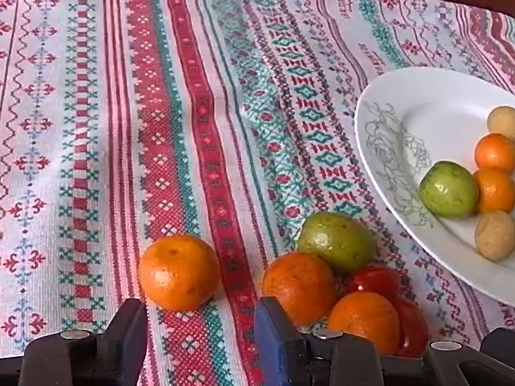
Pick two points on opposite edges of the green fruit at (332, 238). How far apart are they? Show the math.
Actual size ≈ 3.6 cm
Endpoints: (304, 222), (371, 261)
Apparent size = √((371 − 304)² + (261 − 222)²) = 78 px
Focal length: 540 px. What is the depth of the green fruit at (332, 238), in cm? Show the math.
Depth = focal length × actual size / apparent size = 540 × 3.6 / 78 = 24.9 cm
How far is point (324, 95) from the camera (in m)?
0.34
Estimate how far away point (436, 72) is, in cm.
36.5
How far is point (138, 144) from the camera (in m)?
0.28
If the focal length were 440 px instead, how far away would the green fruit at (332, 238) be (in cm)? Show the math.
Depth = focal length × actual size / apparent size = 440 × 3.6 / 78 = 20.3 cm
